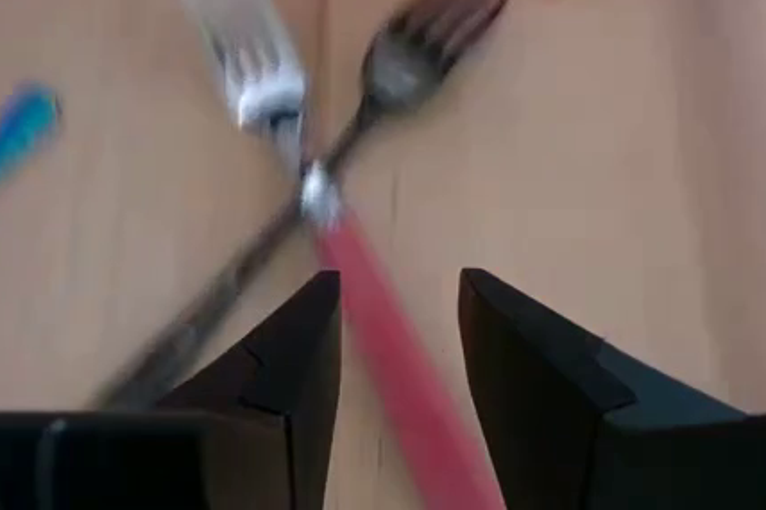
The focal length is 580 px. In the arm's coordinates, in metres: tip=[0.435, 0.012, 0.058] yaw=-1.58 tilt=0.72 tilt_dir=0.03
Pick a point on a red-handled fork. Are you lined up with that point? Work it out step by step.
Red-handled fork: at (374, 314)
Spot straight below the gripper: (395, 330)
Error right in the image ≈ -0.006 m
Error up in the image ≈ 0.005 m
Image right, in the arm's axes = (cos(yaw), sin(yaw)) = (cos(-1.58), sin(-1.58)) = (-0.009, -1.000)
Image up, in the arm's axes = (-sin(yaw), cos(yaw)) = (1.000, -0.009)
Move = error right × image right + error up × image up = -0.006 × (-0.009, -1.000) + 0.005 × (1.000, -0.009) = (0.005, 0.006) m
New position = tip + move = (0.435, 0.012) + (0.005, 0.006) = (0.440, 0.018) m
Length of the move = √(0.005² + 0.006²) = 0.008 m
Lined up (within 0.02 m)? 0.008 < 0.02, so yes
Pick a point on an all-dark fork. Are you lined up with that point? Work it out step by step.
All-dark fork: at (392, 72)
Spot straight below the gripper: (395, 330)
Error right in the image ≈ 0.000 m
Error up in the image ≈ 0.076 m
Image right, in the arm's axes = (cos(yaw), sin(yaw)) = (cos(-1.58), sin(-1.58)) = (-0.009, -1.000)
Image up, in the arm's axes = (-sin(yaw), cos(yaw)) = (1.000, -0.009)
Move = error right × image right + error up × image up = 0.000 × (-0.009, -1.000) + 0.076 × (1.000, -0.009) = (0.076, -0.001) m
New position = tip + move = (0.435, 0.012) + (0.076, -0.001) = (0.511, 0.011) m
Length of the move = √(0.076² + (-0.001)²) = 0.076 m
Lined up (within 0.02 m)? 0.076 ≥ 0.02, so no
